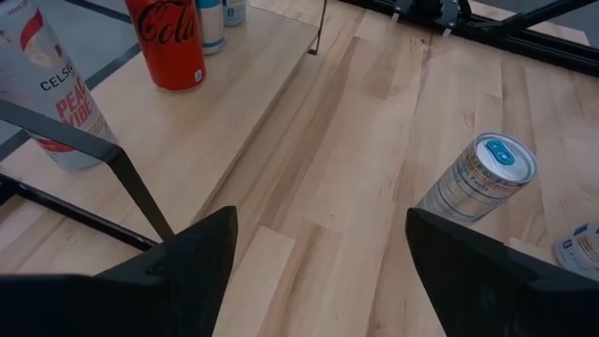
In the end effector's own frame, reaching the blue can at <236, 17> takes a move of 112 mm to the left, 120 mm up and 414 mm forward.
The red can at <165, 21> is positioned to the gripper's left.
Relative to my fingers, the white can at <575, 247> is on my right.
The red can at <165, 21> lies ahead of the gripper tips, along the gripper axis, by 233 mm.
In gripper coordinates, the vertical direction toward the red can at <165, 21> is up.
